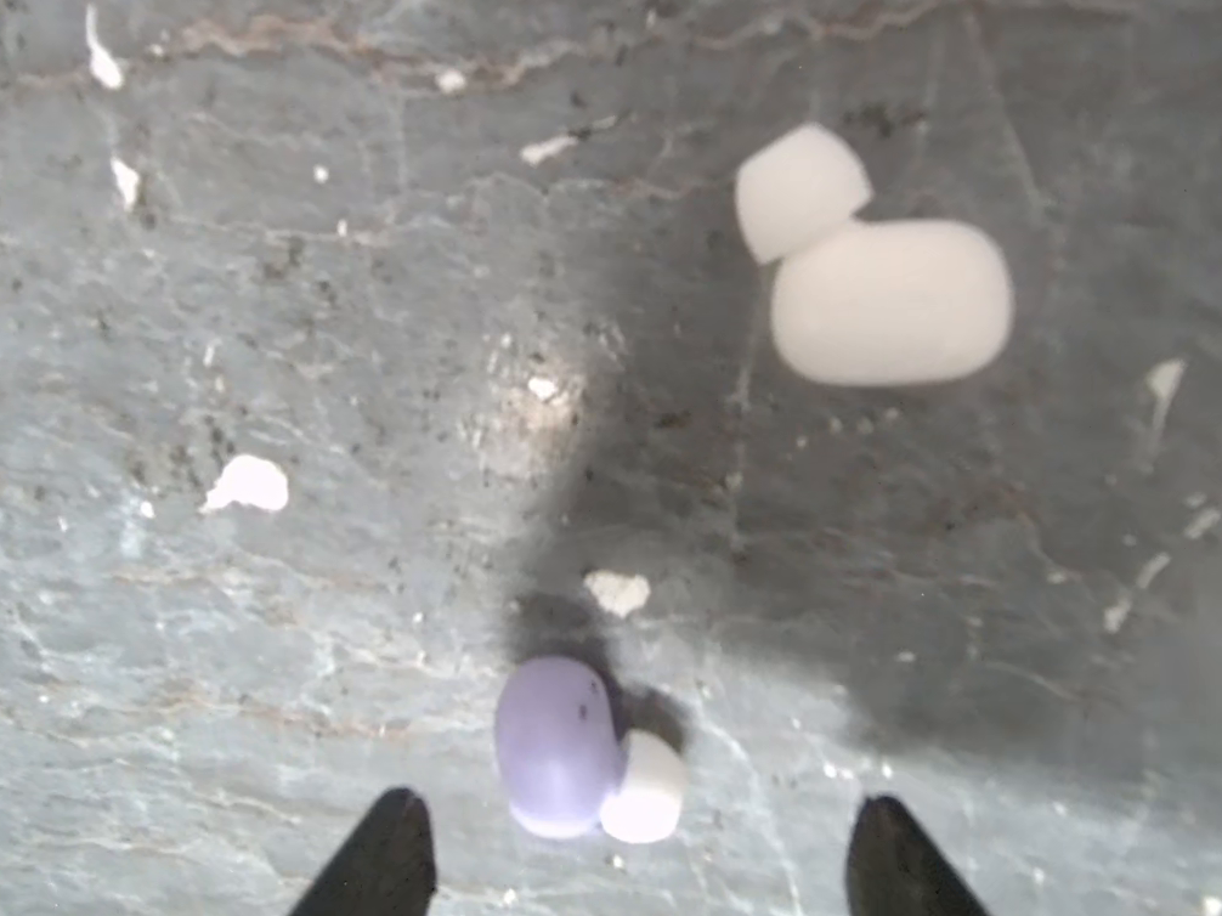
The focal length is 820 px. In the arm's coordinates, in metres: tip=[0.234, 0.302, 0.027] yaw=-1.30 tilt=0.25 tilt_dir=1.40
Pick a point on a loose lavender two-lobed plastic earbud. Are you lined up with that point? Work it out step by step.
Loose lavender two-lobed plastic earbud: pixel (555, 745)
Where the gripper would land: (663, 723)
Error right in the image ≈ -0.011 m
Error up in the image ≈ 0.006 m (measured in the arm's xy plane; from this camera angle, the point appears below the landing spot)
Image right, in the arm's axes = (cos(yaw), sin(yaw)) = (cos(-1.30), sin(-1.30)) = (0.267, -0.964)
Image up, in the arm's axes = (-sin(yaw), cos(yaw)) = (0.964, 0.267)
Move = error right × image right + error up × image up = -0.011 × (0.267, -0.964) + 0.006 × (0.964, 0.267) = (0.003, 0.012) m
Target = tip + move = (0.234, 0.302) + (0.003, 0.012) = (0.237, 0.314) m
Distance to move = √(0.003² + 0.012²) = 0.012 m
Lined up (within 0.02 m)? 0.012 < 0.02, so yes
